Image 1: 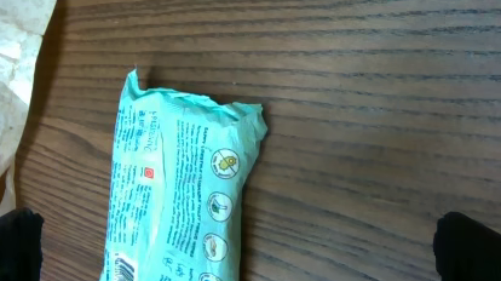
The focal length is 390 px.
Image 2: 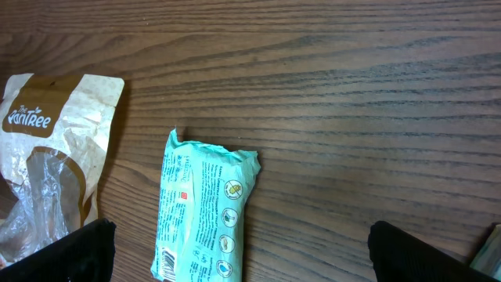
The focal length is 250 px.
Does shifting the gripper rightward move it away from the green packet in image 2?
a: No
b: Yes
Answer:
b
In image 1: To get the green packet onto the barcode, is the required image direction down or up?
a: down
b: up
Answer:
a
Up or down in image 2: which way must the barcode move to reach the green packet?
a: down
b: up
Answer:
b
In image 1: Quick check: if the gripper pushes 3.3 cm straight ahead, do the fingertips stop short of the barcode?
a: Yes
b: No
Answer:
a
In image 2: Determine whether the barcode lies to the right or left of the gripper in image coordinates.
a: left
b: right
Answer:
a
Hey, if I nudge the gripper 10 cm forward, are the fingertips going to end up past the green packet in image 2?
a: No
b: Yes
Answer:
b
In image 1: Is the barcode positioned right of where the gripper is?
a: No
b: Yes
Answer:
a
